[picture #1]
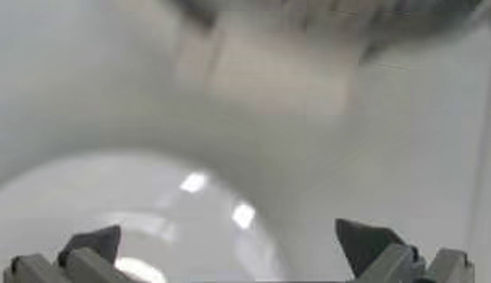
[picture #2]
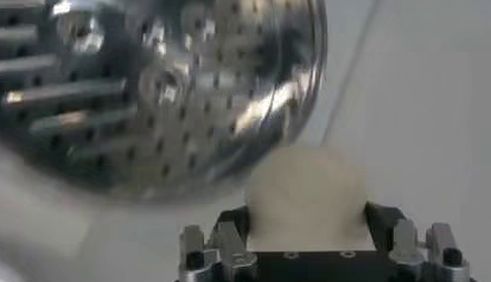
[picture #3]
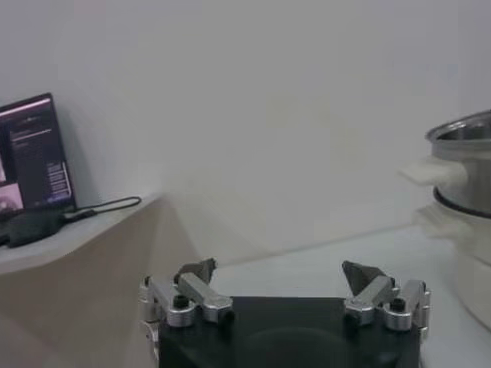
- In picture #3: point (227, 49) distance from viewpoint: 0.671 meters
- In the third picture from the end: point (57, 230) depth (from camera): 0.418 meters
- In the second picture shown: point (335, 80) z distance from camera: 0.654 meters
